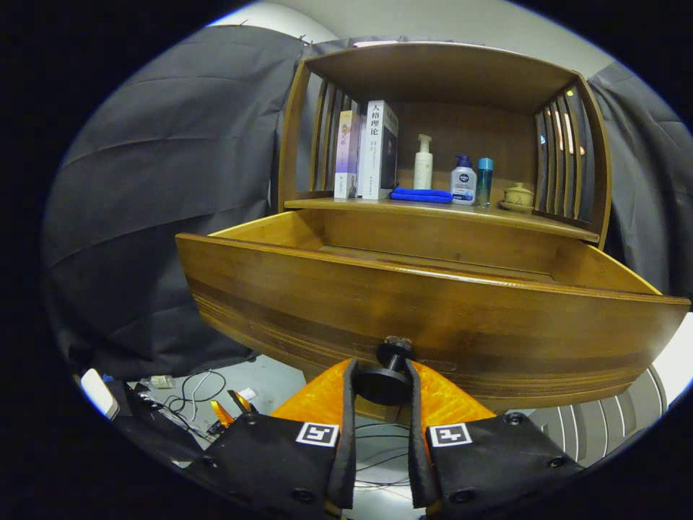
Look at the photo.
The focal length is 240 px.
<question>Let me know the depth of the drawer knob seen at [385, 375]. In m, please.</question>
<answer>0.105 m.</answer>
<question>Tell me how far it is between point [425, 113] and the blue cloth seen at [421, 195]. In m, please.</question>
<answer>0.352 m.</answer>
<question>Say which is nearer to the lens: the blue cloth seen at [421, 195] or point [446, 308].</question>
<answer>Point [446, 308].</answer>
<question>Give the range difference of point [425, 113] relative to point [562, 369]. In m, please.</question>
<answer>0.447 m.</answer>
<question>What's the length of the vector from the drawer knob seen at [385, 375] to the wooden drawer seen at [424, 318]? In m, please.</question>
<answer>0.044 m.</answer>
<question>Is point [430, 99] set back farther from the camera than point [380, 297]?</question>
<answer>Yes.</answer>
<question>What's the depth to the wooden drawer seen at [424, 318]? In m, please.</question>
<answer>0.125 m.</answer>
